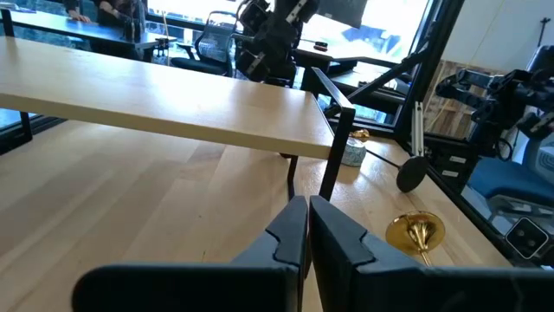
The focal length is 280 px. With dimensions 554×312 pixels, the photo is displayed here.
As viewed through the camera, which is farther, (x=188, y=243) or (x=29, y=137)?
(x=29, y=137)

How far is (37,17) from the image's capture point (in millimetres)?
1923

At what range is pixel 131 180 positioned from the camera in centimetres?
37.9

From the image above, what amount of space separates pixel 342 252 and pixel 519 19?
151.05 inches

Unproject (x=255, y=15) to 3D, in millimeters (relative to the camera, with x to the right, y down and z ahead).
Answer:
(-47, -281, 546)

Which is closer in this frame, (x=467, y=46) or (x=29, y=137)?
(x=29, y=137)

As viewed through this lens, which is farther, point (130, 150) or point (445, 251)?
point (130, 150)

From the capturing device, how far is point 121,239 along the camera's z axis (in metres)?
0.29

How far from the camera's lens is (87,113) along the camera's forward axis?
0.670 ft

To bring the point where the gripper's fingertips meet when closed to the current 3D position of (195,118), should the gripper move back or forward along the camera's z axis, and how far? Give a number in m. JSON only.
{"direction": "forward", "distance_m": 0.114}

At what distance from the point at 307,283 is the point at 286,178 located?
0.21 metres

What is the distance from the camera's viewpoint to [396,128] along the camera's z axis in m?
0.77

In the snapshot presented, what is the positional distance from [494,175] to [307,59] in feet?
4.06

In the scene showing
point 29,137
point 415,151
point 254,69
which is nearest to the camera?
point 29,137

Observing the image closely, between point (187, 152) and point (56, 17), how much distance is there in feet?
7.81

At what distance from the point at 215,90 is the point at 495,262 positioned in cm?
42.5

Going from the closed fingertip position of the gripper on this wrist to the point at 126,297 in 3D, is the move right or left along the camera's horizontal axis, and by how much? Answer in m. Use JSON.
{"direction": "left", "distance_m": 0.030}

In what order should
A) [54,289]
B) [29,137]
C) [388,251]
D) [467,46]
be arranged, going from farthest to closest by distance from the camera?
[467,46] → [29,137] → [54,289] → [388,251]

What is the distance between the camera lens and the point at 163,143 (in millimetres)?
492

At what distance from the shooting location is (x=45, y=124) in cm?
46.1

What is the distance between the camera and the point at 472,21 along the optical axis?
2.79 meters

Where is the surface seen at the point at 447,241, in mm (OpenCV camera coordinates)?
(238, 117, 393)

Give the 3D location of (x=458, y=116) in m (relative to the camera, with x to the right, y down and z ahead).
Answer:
(2.156, -0.508, 3.352)

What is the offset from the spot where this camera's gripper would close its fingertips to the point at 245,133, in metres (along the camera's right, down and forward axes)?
(-0.036, -0.038, 0.103)

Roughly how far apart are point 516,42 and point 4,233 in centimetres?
391.7

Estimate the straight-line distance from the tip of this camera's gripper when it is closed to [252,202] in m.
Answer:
0.28

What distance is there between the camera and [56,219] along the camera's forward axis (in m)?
0.29
